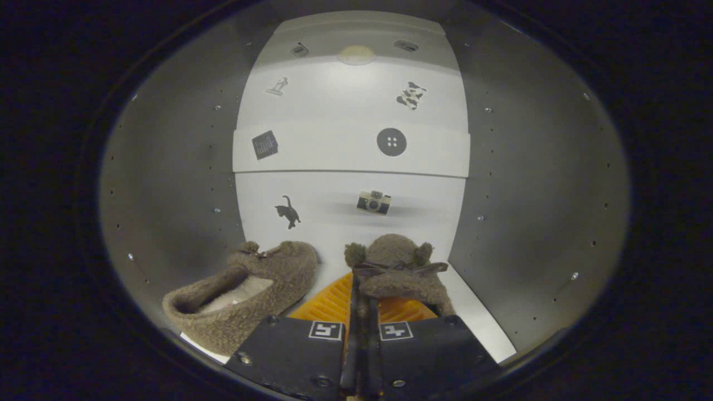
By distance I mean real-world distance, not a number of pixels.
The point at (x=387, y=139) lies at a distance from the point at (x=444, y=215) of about 15.4 cm.
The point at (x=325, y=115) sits 20.5 cm from the camera.
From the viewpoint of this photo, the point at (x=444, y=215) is 25.4 cm away.
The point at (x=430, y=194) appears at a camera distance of 24.3 cm.
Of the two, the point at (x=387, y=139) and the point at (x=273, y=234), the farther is the point at (x=273, y=234).
